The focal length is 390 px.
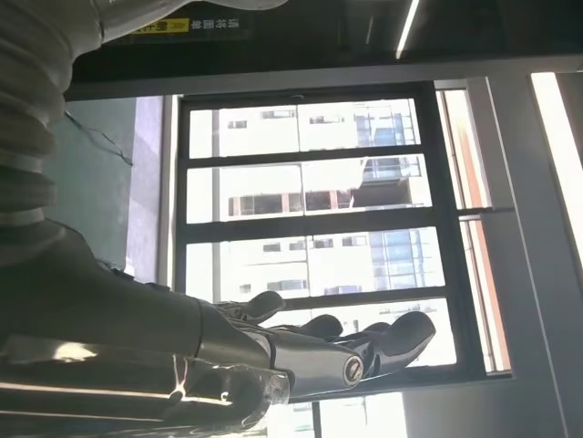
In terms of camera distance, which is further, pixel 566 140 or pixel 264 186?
pixel 264 186

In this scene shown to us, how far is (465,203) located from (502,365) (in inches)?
42.26

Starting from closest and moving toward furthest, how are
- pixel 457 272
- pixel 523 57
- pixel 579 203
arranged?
pixel 523 57 → pixel 579 203 → pixel 457 272

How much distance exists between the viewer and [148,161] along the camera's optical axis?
254.9 cm

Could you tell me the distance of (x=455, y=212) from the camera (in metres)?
2.59

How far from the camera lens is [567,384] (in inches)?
76.30

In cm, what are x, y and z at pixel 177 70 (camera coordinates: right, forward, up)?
(-13.3, 47.6, 17.4)

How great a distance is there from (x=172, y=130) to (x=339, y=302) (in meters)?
1.68

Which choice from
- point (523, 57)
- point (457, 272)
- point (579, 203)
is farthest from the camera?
point (457, 272)

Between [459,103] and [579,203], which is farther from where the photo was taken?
[459,103]

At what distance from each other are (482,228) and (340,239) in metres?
0.95

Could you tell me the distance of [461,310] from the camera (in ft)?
7.77

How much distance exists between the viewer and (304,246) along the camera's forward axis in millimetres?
2605

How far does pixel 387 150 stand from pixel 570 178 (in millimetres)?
1254

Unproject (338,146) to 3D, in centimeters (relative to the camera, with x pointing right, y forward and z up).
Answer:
(34.8, 284.1, 52.6)

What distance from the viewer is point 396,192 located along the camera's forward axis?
2684 mm

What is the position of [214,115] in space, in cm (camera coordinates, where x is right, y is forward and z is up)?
(-56.6, 300.6, 77.4)

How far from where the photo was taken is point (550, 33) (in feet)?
1.56

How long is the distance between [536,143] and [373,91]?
1188mm

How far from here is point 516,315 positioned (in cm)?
222.9

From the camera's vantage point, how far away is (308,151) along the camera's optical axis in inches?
112.22

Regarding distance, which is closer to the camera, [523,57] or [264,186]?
[523,57]

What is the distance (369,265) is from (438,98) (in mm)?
1445
